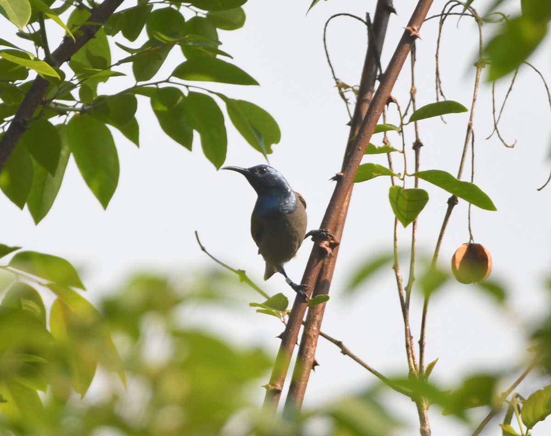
[request] Which has more distance from the camera: the spot at column 531, row 21 or the thin bare twig at column 452, row 200?
[reply] the thin bare twig at column 452, row 200
[request] From the camera, how far is the spot at column 124, row 116? [centimetres]
[reply] ~89.5 cm
[request] need distance the dried seed pod husk at column 471, row 263 to the green leaf at column 47, row 182
[centimetres]
[reply] ~39.5 cm
[request] Checking: how far is the green leaf at column 47, row 182 from my camera right now? [centimetres]
[reply] ~92.3 cm
[request] How far is the dried seed pod husk at column 471, row 263 from me, looking through this camera? [centimetres]
[reply] ~86.4 cm
[request] What distance is there between the spot at column 124, row 116 and the thin bare twig at column 452, row 200? [centimetres]
[reply] ~30.2 cm
